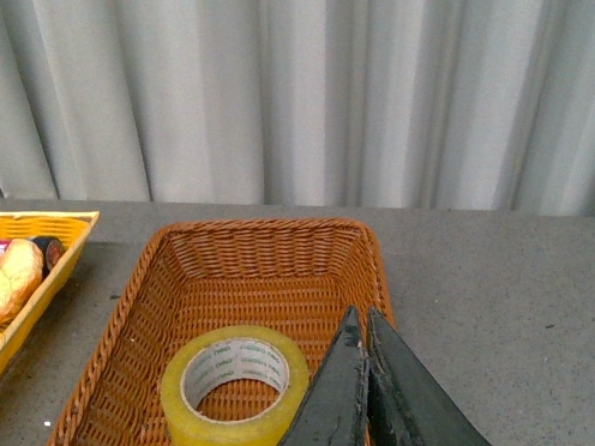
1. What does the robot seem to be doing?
Picking or placing a roll of tape
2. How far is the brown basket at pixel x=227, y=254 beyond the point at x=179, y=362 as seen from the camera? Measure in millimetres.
Around 171mm
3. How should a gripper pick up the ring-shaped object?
Close the jaws on the ring's wall, with one jaw inside the hole and one outside.
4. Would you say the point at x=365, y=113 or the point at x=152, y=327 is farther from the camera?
The point at x=365, y=113
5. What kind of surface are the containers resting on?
A grey, speckled tabletop
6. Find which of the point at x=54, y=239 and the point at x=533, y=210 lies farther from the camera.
The point at x=533, y=210
